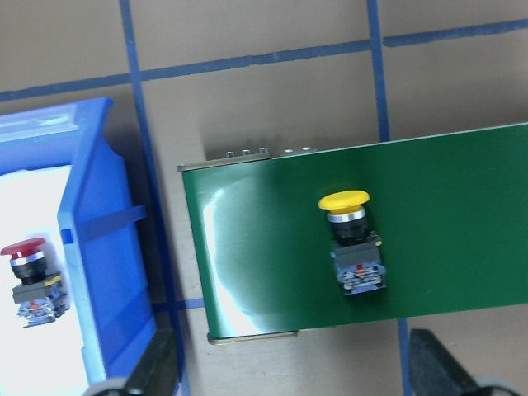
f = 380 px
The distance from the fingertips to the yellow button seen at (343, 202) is 15.9 centimetres.
